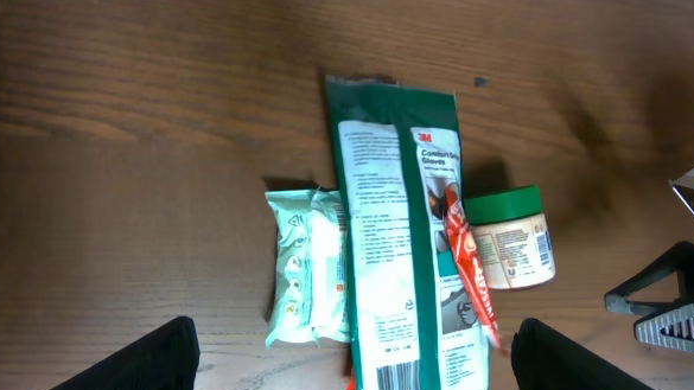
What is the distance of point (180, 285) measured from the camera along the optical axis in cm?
30.4

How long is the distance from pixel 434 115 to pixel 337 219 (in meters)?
0.13

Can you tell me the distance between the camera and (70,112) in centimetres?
29.5

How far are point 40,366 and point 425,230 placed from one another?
0.988 ft

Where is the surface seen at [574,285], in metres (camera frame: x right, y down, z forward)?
(0.241, 0.096, 0.400)

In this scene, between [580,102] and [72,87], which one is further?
[580,102]

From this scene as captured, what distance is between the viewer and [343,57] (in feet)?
1.17

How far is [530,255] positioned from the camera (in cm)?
31.5

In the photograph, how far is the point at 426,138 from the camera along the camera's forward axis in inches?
13.04

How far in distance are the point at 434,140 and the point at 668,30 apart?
381mm

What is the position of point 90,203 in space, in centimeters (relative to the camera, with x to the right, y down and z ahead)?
(-19.4, 0.6, 29.3)

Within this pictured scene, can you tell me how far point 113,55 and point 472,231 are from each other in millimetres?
331

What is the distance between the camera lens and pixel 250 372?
31.2 cm

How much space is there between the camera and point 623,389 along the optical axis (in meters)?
0.06

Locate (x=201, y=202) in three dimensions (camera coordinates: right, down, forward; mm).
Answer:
(-118, 6, 313)

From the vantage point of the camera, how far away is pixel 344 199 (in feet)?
1.00

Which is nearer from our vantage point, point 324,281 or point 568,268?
point 324,281

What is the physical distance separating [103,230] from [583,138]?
472 mm

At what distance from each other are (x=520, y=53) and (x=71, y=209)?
0.44 meters

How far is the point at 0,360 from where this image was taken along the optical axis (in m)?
0.27

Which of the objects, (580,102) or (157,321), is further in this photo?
(580,102)
